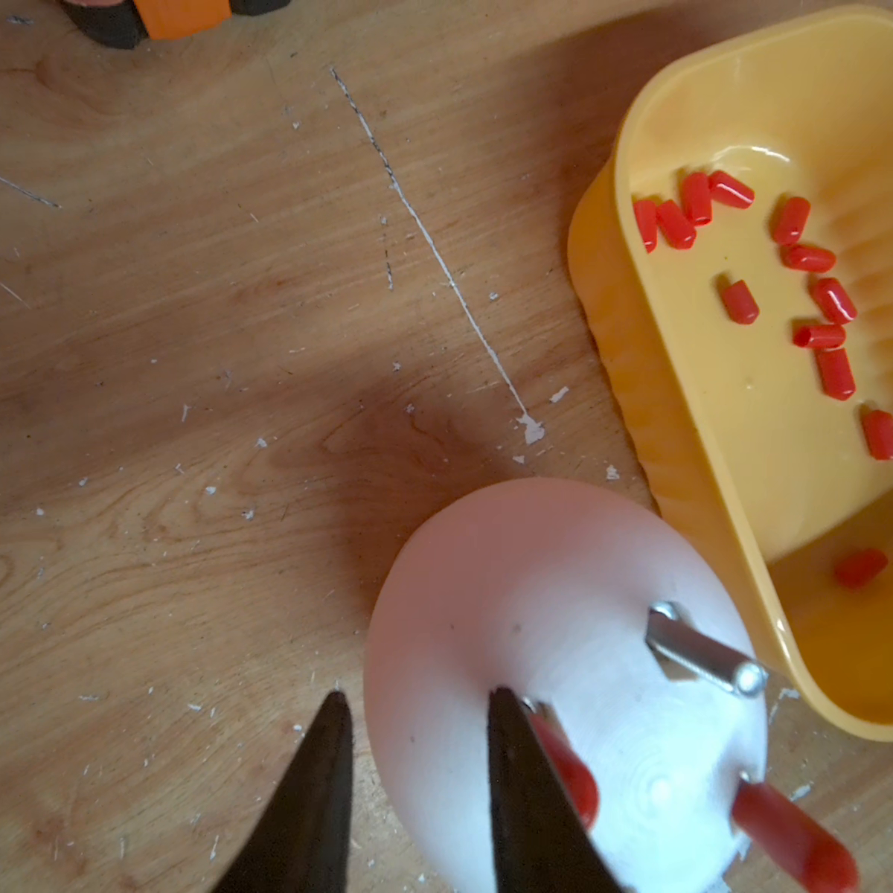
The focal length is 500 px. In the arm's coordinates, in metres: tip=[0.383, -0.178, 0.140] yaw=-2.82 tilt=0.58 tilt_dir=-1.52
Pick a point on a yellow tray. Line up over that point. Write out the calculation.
Yellow tray: pixel (825, 106)
Spot straight below the gripper: (391, 650)
Gap right in the picture ≈ 0.203 m
Gap up in the picture ≈ 0.198 m
Picture right, in the arm's axes = (cos(yaw), sin(yaw)) = (cos(-2.82), sin(-2.82)) = (-0.949, -0.316)
Picture up, in the arm's axes = (-sin(yaw), cos(yaw)) = (0.316, -0.949)
Move = gap right × picture right + gap up × picture up = 0.203 × (-0.949, -0.316) + 0.198 × (0.316, -0.949) = (-0.130, -0.252) m
New position = tip + move = (0.383, -0.178) + (-0.130, -0.252) = (0.253, -0.430) m
Distance to move = √((-0.130)² + (-0.252)²) = 0.284 m
Lined up before the move (within 0.02 m)? 0.284 ≥ 0.02, so no
